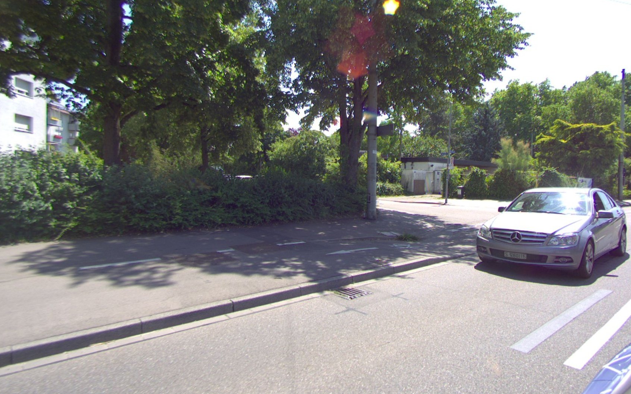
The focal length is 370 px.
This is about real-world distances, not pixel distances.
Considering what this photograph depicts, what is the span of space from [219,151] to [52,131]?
55.0 meters

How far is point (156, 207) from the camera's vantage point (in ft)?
28.4

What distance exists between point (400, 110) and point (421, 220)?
304 inches

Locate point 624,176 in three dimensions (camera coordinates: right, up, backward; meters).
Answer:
(26.13, 1.66, -31.19)

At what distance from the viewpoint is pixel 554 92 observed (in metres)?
71.2

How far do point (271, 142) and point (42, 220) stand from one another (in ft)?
131

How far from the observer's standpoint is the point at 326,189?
12.1 metres

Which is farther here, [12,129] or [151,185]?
[12,129]

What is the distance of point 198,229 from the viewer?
916 cm

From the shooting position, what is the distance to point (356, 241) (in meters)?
8.62

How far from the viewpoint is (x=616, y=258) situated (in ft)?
24.5

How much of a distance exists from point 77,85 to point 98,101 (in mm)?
911

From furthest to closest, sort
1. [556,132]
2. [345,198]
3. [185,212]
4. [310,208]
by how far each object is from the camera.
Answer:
[556,132] > [345,198] > [310,208] > [185,212]

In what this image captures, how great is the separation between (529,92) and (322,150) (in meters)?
55.3

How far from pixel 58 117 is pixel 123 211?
73285mm

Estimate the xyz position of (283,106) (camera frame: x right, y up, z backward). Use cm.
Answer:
(-125, 337, -1427)

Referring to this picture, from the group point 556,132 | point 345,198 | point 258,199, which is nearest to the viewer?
point 258,199

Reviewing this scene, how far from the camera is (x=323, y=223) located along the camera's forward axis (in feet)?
36.9

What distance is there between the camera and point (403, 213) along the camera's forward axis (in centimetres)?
1576

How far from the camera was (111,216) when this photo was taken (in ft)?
26.2

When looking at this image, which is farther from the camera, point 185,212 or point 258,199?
point 258,199

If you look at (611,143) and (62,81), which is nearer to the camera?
(62,81)

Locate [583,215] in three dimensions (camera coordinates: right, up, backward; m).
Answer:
(4.60, -0.30, -6.35)
